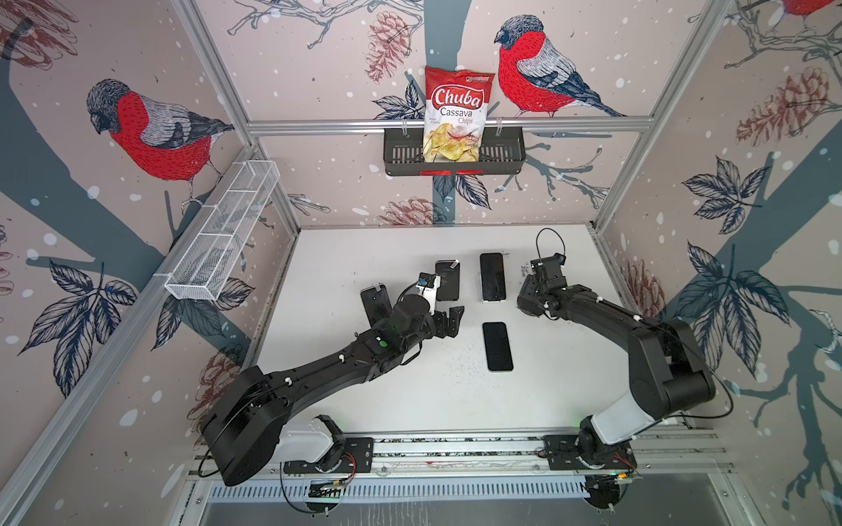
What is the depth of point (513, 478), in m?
0.72
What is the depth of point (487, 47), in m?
0.83
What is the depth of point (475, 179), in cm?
114.1
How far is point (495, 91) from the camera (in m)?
0.89
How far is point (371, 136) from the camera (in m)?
1.01
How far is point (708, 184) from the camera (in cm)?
76.4
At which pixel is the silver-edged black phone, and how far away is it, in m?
(492, 264), 0.975 m
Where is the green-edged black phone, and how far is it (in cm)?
(499, 353), 90.8 cm
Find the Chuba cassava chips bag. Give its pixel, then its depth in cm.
(454, 100), 84.2 cm
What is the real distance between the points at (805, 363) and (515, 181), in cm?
82.3
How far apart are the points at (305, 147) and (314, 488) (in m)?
0.93
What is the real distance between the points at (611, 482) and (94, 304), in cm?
107.2
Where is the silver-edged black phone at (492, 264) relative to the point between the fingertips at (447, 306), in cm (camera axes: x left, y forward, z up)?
-14.4, 15.8, 10.3
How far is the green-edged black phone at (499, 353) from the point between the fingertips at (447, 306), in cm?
23.2
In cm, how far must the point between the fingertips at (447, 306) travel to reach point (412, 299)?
19.9
